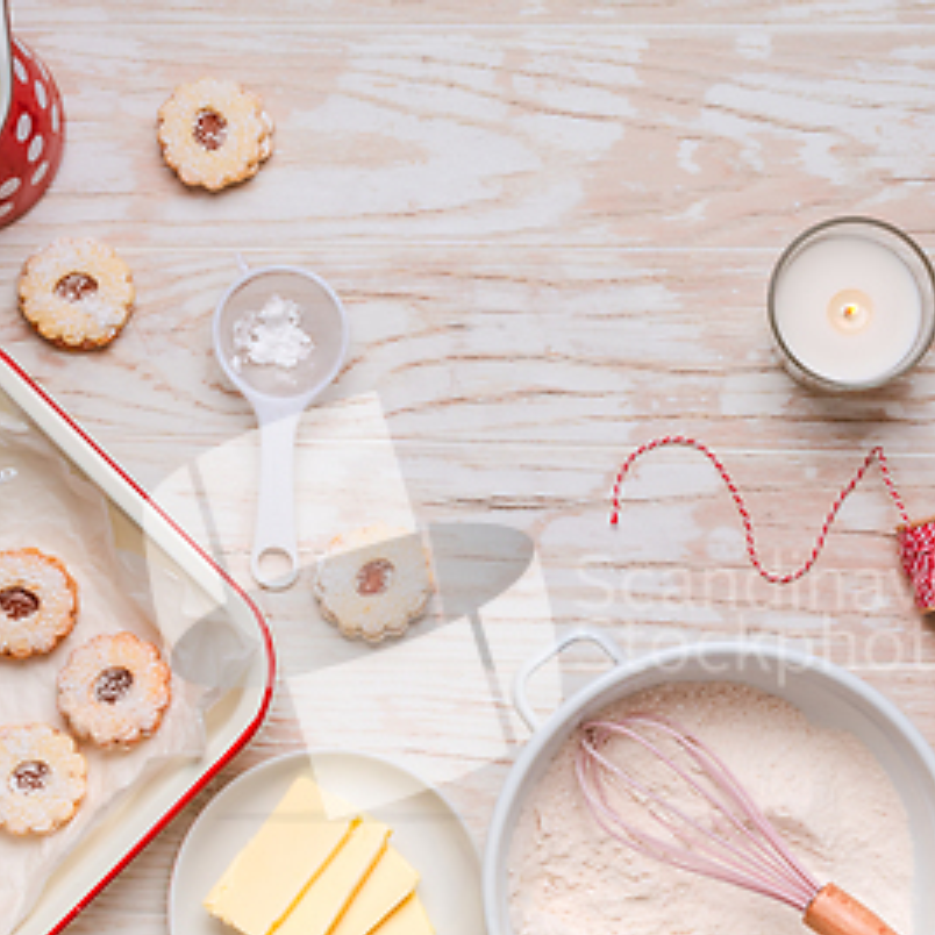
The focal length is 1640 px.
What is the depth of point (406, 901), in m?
0.700
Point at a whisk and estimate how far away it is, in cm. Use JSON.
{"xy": [793, 884], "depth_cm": 66.2}
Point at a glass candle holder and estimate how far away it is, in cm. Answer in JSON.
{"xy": [853, 305], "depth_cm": 70.3}
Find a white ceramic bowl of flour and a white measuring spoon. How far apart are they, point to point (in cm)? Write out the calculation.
White ceramic bowl of flour: at (926, 898), depth ~ 66.7 cm
White measuring spoon: at (277, 385), depth ~ 72.1 cm
Difference in the image plane ~ 34.6 cm
Depth difference = 72.1 - 66.7 = 5.4 cm
Straight-line distance = sqrt(difference in the image plane**2 + depth difference**2) = sqrt(34.6**2 + 5.4**2) = 35.0 cm
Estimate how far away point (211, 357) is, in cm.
72.6
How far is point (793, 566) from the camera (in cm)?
72.2
